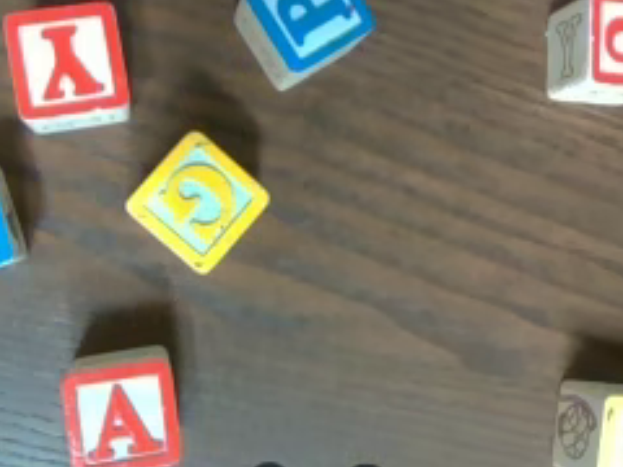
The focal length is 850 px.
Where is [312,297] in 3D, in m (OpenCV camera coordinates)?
(0.000, 0.020, 0.275)

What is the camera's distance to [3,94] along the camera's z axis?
25.6 cm

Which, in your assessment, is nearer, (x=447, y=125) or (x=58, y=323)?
(x=58, y=323)

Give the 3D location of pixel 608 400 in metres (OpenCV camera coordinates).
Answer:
(0.092, 0.052, 0.262)

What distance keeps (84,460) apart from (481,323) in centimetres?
13.5

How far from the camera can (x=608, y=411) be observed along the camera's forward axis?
0.262 m

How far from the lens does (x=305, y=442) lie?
0.900 feet

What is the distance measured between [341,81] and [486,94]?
2.00 inches

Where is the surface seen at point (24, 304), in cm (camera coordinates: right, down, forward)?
(-8.8, 2.2, 25.7)

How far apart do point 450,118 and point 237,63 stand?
0.074m

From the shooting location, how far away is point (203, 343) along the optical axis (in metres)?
0.268

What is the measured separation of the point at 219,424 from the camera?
26.9 cm

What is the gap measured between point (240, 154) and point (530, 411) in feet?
0.433

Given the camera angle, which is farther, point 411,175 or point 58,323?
point 411,175

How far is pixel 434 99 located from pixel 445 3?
0.033 meters

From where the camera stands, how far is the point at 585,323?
11.56 inches

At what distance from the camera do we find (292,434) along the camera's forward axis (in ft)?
0.897

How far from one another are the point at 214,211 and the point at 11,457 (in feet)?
0.327

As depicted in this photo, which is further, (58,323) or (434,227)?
(434,227)

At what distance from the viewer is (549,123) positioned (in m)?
0.291

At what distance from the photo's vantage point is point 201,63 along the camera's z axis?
26.8 centimetres
